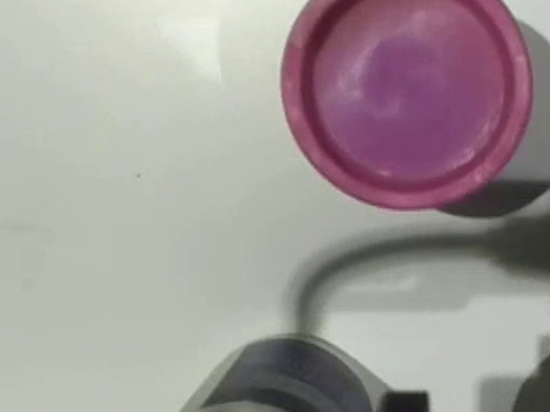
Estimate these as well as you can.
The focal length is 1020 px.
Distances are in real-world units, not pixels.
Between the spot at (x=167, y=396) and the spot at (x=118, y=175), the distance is 6.1 cm.
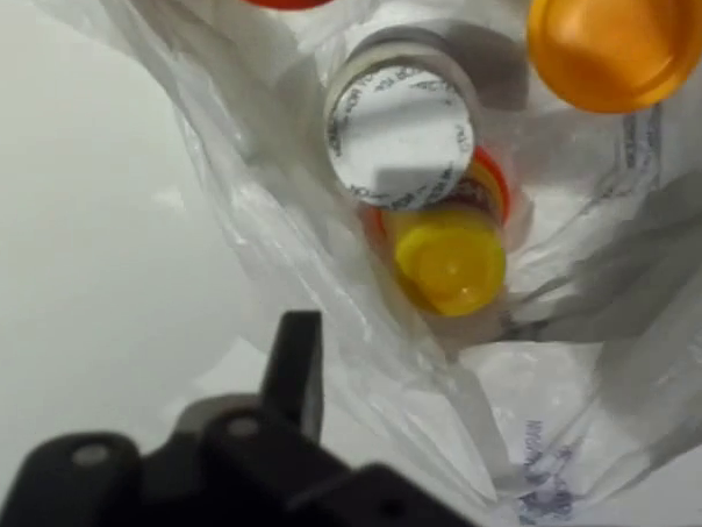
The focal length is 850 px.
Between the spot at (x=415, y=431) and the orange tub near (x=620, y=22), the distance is 14.1 cm.
